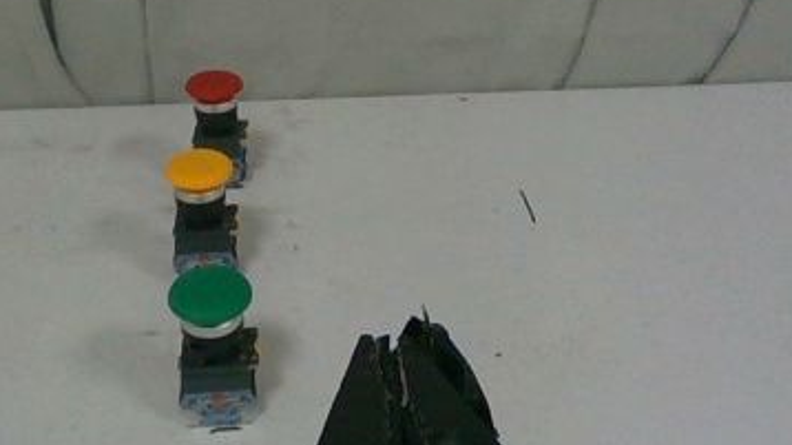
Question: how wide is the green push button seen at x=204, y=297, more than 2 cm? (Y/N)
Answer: Y.

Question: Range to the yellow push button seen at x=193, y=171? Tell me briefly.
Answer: Estimated at 48.8 cm.

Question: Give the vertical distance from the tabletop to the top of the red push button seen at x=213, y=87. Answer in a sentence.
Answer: Its top is 7.6 cm up.

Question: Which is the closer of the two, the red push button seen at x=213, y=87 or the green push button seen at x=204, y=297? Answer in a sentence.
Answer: That's the green push button.

